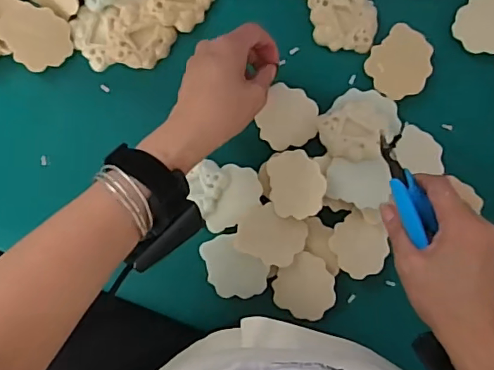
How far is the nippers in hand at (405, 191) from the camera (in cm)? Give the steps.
Opposite edges: (382, 133), (424, 248)
Actual size ≈ 9.1 cm
Size in pixels = √((424 - 382)² + (248 - 133)²) = 122 px
Focal length ≈ 510 px
Distance from the camera = focal length × actual size / size in pixels = 510 × 9.1 / 122 = 38.0 cm
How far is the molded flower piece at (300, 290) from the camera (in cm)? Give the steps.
Opposite edges: (304, 251), (303, 319)
Actual size ≈ 6.4 cm
Size in pixels = √((304 - 303)² + (319 - 251)²) = 68 px
Distance from the camera = focal length × actual size / size in pixels = 510 × 6.4 / 68 = 48.0 cm
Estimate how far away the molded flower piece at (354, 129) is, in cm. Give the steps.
Opposite edges: (317, 124), (401, 124)
Actual size ≈ 7.8 cm
Size in pixels = 401 - 317 = 84 px
Distance from the camera = focal length × actual size / size in pixels = 510 × 7.8 / 84 = 47.4 cm
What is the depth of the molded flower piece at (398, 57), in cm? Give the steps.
Opposite edges: (420, 32), (382, 93)
Actual size ≈ 6.8 cm
Size in pixels = √((420 - 382)² + (93 - 32)²) = 72 px
Distance from the camera = focal length × actual size / size in pixels = 510 × 6.8 / 72 = 48.2 cm
